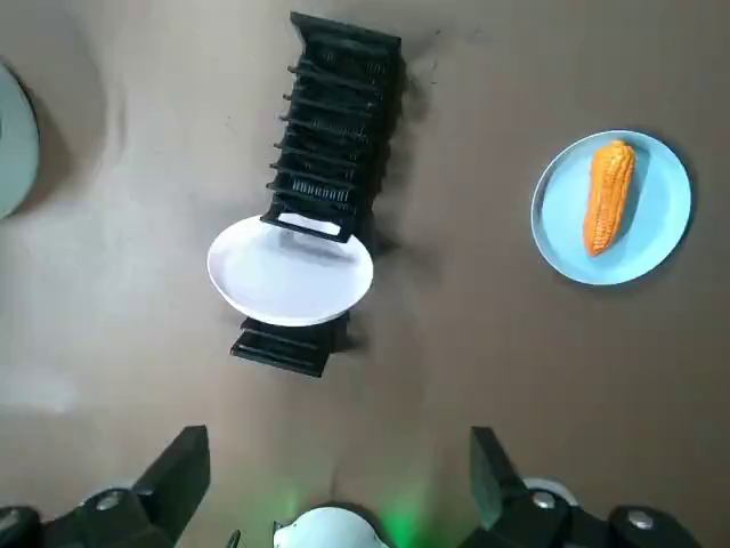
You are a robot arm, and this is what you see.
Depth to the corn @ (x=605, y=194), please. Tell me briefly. 505 mm from the camera.
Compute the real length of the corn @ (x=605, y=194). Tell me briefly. 128 mm, roughly.
